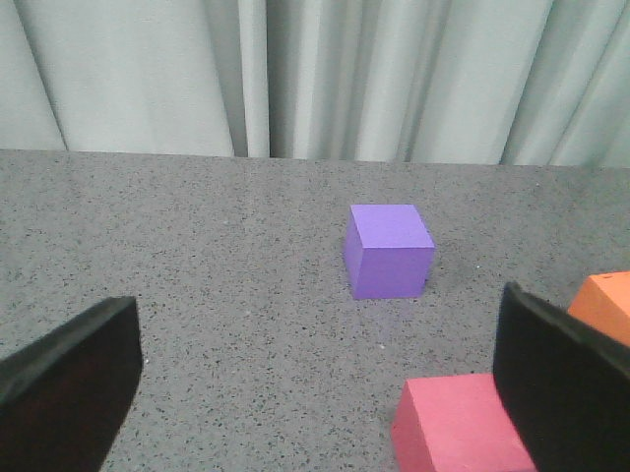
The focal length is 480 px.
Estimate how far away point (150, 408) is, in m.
0.328
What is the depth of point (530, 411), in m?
0.086
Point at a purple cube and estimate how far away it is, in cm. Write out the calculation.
Pixel: (390, 248)
Opposite edges: (389, 205), (389, 297)
Size in the image = 297 − 205 = 92 px
True size ≈ 8.2 cm
Distance = focal length × true size / size in the image = 480 × 8.2 / 92 = 42.8 cm
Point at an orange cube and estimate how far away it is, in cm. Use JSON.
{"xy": [600, 305], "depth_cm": 37.5}
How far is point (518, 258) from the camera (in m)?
0.487
